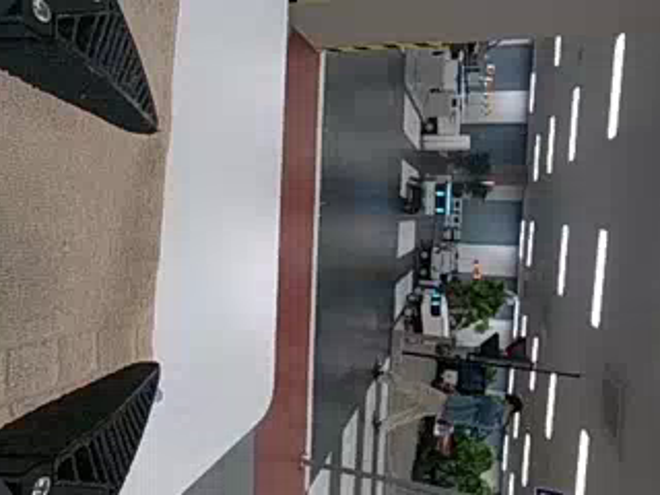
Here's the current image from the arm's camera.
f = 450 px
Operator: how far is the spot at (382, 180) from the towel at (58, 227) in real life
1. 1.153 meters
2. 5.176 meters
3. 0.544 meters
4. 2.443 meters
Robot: 2
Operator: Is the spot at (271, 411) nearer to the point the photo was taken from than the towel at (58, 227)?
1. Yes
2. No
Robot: 2
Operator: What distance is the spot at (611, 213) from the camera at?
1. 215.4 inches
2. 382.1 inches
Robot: 1
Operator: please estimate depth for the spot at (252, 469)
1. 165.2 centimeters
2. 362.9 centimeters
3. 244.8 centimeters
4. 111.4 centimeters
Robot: 3
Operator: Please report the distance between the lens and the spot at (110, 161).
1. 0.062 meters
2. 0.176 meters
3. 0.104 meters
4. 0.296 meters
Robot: 4
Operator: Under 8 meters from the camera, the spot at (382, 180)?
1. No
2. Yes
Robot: 2
